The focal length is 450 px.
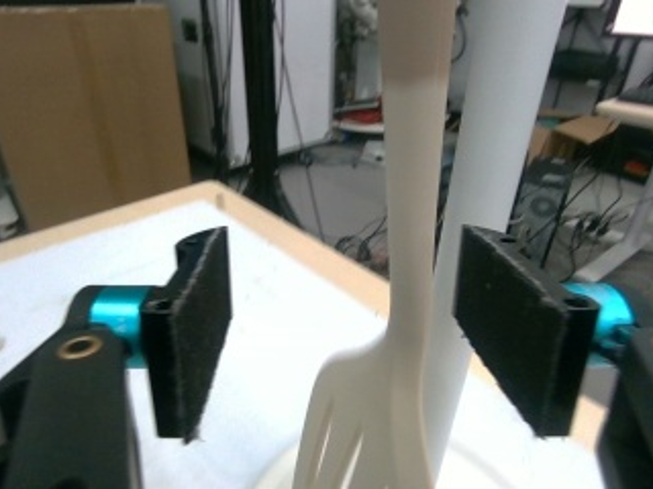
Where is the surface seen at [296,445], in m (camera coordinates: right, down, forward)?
(-0.024, 0.159, 0.350)

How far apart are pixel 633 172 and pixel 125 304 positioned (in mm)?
3043

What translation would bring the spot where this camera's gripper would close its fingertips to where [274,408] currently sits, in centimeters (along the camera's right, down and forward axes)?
(-4.7, 13.5, 26.7)

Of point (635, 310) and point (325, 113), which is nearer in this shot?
point (635, 310)

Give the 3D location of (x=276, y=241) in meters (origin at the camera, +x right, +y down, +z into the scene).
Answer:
(-0.074, -0.004, 0.645)

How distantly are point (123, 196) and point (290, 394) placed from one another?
187.9cm

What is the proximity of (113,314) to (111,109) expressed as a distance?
203.0cm

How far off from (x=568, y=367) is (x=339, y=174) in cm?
256.3

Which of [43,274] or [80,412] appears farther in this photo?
[43,274]

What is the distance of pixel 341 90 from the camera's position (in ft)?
10.222

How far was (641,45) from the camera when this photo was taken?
260.8cm

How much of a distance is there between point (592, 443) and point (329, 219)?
179.9cm

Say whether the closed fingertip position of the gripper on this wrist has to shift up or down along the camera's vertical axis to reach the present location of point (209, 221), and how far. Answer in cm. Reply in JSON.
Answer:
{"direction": "up", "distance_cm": 4.2}

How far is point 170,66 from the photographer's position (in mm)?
1899

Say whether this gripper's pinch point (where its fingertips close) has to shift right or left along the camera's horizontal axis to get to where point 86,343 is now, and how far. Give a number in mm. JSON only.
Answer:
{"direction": "left", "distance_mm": 37}

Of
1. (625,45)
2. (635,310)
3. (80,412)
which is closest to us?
(80,412)

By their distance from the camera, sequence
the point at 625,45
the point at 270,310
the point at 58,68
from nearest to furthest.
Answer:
the point at 270,310, the point at 58,68, the point at 625,45

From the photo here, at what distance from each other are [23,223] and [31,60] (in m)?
0.724

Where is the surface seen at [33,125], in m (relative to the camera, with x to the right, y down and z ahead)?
(-1.151, -0.469, 1.659)

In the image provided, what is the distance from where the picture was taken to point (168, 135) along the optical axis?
2021mm

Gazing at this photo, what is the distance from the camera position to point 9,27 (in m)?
1.489

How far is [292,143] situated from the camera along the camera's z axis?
2516 mm

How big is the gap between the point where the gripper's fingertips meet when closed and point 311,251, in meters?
0.503

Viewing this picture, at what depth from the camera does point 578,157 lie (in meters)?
2.322

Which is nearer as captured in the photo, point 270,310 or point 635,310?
point 635,310

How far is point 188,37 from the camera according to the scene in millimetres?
2184

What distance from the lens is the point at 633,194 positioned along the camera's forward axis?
2.374 m
